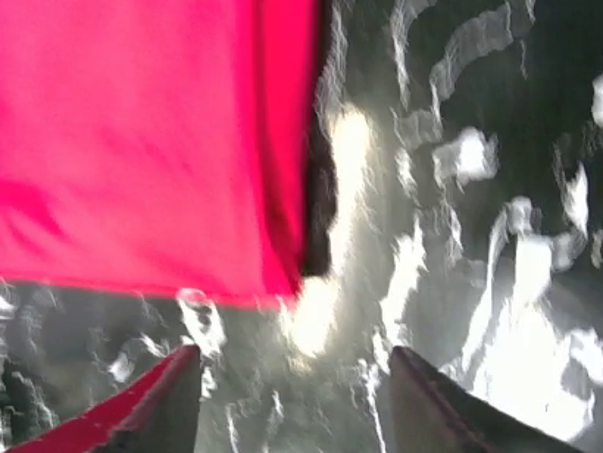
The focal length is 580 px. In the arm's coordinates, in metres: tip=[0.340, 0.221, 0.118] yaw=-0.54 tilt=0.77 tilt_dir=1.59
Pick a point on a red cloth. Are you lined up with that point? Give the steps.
Red cloth: pixel (122, 66)
Where the gripper would land if lowered straight down: (411, 275)
Error right in the image ≈ -0.116 m
Error up in the image ≈ 0.085 m
Image right, in the arm's axes = (cos(yaw), sin(yaw)) = (cos(-0.54), sin(-0.54)) = (0.858, -0.514)
Image up, in the arm's axes = (-sin(yaw), cos(yaw)) = (0.514, 0.858)
Move = error right · image right + error up · image up = -0.116 · (0.858, -0.514) + 0.085 · (0.514, 0.858) = (-0.056, 0.133) m
New position = tip + move = (0.340, 0.221) + (-0.056, 0.133) = (0.284, 0.354) m
Length of the move = √((-0.056)² + 0.133²) = 0.144 m
Lined up (within 0.02 m)? 0.144 ≥ 0.02, so no
